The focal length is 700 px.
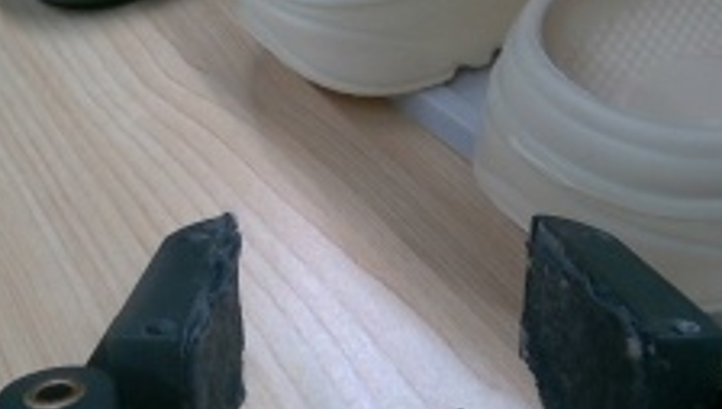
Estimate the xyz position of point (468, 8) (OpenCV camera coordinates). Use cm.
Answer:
(3.2, -5.8, 21.2)

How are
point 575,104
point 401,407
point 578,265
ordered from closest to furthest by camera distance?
point 578,265
point 575,104
point 401,407

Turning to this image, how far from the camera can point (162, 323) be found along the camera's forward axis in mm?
74

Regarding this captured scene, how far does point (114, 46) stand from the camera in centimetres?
27.4

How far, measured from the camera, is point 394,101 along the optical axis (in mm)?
241

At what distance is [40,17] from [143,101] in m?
0.077

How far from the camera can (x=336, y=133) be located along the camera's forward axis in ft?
0.777

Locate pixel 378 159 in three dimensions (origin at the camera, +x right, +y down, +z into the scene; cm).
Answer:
(0.6, -1.4, 22.9)

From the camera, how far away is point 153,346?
7.0cm

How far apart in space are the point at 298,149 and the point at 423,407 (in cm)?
9.8

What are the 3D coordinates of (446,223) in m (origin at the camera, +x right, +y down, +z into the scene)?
(0.025, 0.006, 0.211)

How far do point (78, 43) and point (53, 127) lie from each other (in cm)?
4.8

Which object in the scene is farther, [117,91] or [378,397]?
[117,91]

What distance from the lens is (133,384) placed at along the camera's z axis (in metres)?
0.070

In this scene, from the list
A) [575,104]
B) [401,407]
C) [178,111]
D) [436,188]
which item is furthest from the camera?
[178,111]

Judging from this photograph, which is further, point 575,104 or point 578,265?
point 575,104

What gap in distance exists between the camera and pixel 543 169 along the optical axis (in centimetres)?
15.5

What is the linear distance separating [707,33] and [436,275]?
96mm

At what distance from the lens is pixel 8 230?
21.8 centimetres

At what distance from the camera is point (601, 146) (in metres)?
0.145

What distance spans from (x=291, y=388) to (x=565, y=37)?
11.3cm

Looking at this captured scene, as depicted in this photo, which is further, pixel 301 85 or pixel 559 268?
pixel 301 85

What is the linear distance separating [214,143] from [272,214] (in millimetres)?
39
